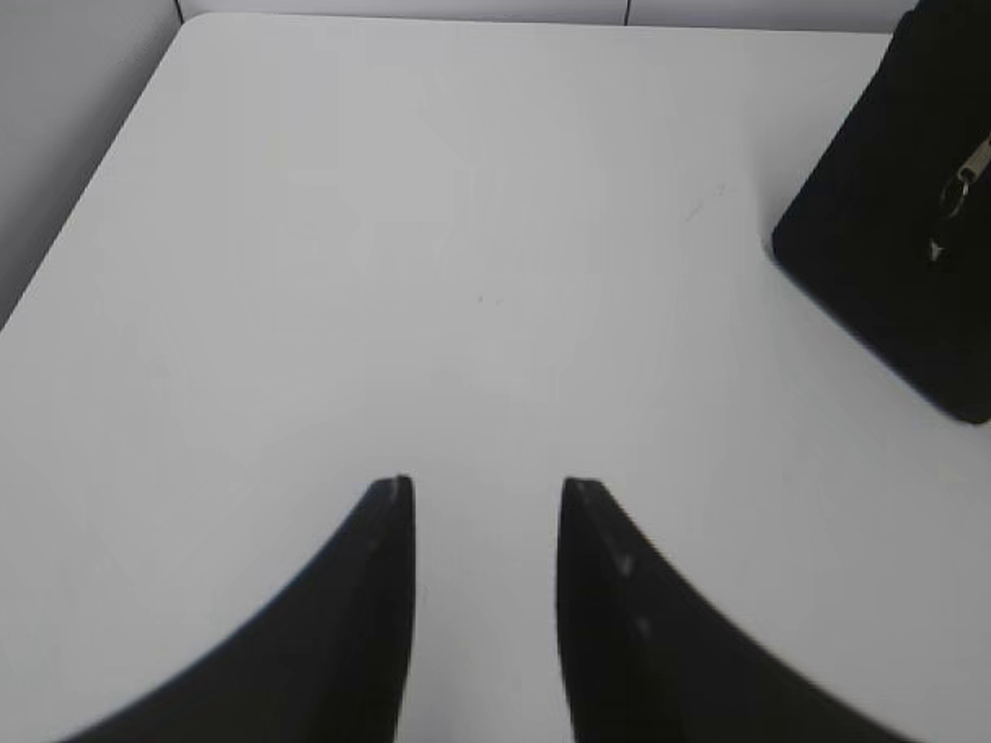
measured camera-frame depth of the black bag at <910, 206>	40.3 centimeters
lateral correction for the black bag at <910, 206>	Right
